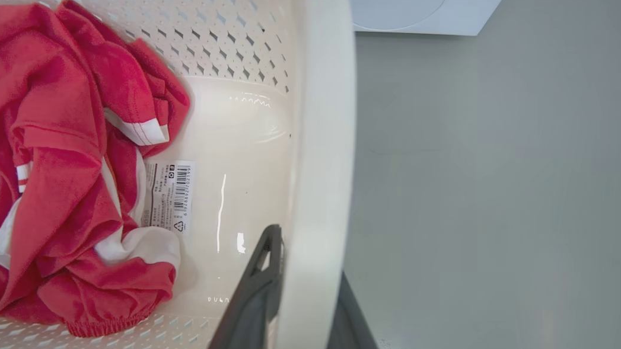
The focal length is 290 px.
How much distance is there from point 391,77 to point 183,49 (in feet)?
0.460

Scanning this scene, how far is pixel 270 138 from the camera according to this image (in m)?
0.207

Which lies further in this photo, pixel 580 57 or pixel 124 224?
pixel 580 57

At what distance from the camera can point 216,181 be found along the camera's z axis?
0.205 meters

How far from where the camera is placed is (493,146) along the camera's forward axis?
7.84 inches

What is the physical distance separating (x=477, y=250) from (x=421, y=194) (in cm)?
4.9

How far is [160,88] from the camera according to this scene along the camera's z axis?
0.186 metres

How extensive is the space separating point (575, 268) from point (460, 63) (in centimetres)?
14.9

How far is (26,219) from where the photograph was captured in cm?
14.5

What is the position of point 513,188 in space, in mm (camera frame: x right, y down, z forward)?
(129, 9, 196)

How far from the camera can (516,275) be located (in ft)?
0.629

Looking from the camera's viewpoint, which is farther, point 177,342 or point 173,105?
point 173,105

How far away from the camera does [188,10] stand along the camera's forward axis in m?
0.151

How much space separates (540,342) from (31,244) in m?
0.308

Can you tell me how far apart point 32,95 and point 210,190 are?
4.45 inches

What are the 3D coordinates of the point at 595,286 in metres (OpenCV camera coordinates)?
(0.175, 0.069, 0.184)

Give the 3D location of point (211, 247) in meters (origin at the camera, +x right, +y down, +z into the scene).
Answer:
(-0.069, 0.052, 0.200)

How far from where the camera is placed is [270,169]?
20.6 centimetres

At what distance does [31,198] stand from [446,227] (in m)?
0.250

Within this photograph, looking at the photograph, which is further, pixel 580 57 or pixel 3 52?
pixel 580 57

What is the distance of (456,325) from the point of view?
19.4cm
